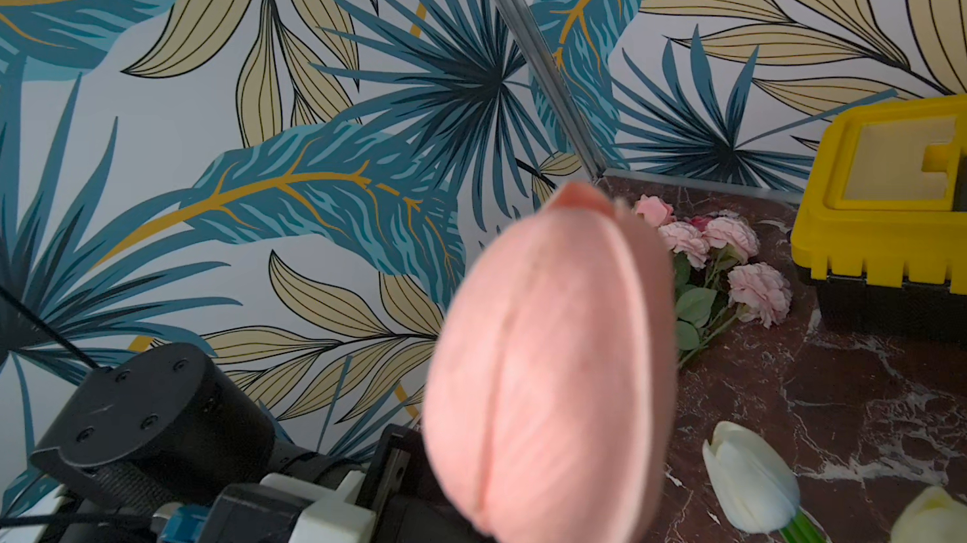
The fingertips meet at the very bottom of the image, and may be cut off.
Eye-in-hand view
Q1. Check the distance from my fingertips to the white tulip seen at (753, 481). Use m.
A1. ~0.140 metres.

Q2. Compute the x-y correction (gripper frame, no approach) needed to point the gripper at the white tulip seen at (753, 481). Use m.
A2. Right by 0.093 metres, then down by 0.074 metres.

